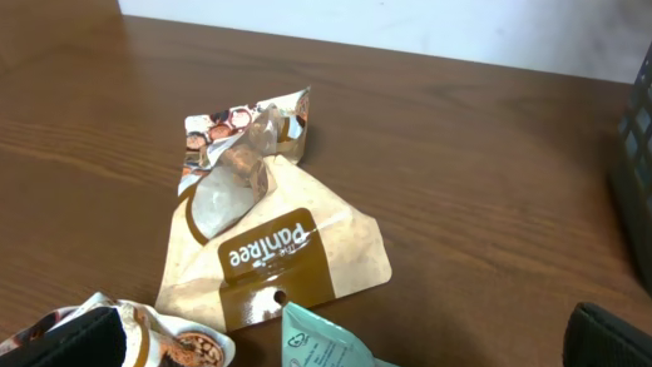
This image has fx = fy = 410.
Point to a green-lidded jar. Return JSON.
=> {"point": null}
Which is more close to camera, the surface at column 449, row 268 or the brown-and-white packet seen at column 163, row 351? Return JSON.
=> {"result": "brown-and-white packet seen at column 163, row 351"}
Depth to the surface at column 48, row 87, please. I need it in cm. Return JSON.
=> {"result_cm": 48.2}
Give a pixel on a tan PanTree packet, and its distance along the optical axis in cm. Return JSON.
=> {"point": [270, 244], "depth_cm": 26.6}
